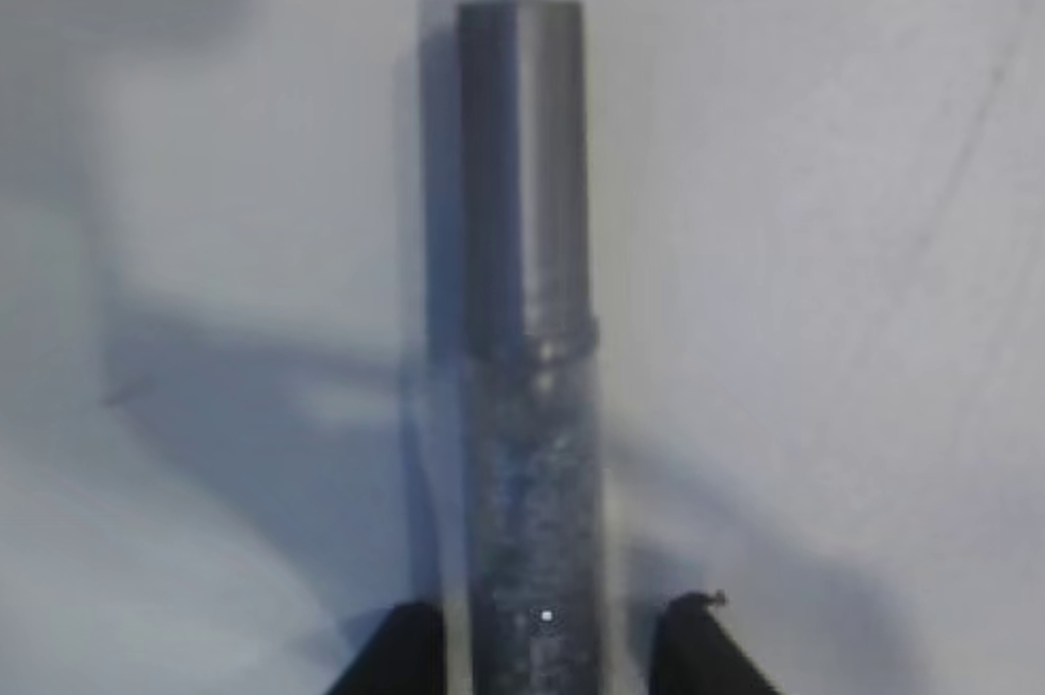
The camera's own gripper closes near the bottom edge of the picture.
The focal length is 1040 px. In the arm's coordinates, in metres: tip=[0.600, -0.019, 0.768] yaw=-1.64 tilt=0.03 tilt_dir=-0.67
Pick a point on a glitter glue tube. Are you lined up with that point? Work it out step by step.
Glitter glue tube: pixel (533, 448)
Spot straight below the gripper: (550, 677)
Gap right in the picture: about -0.003 m
Gap up in the picture: about 0.031 m
Picture right, in the arm's axes = (cos(yaw), sin(yaw)) = (cos(-1.64), sin(-1.64)) = (-0.069, -0.998)
Picture up, in the arm's axes = (-sin(yaw), cos(yaw)) = (0.998, -0.069)
Move = gap right * picture right + gap up * picture up = -0.003 * (-0.069, -0.998) + 0.031 * (0.998, -0.069) = (0.031, 0.001) m
Goal = tip + move = (0.600, -0.019) + (0.031, 0.001) = (0.631, -0.018) m
Length of the move = sqrt(0.031^2 + 0.001^2) = 0.031 m
Lined up (within 0.02 m)? 0.031 >= 0.02, so no
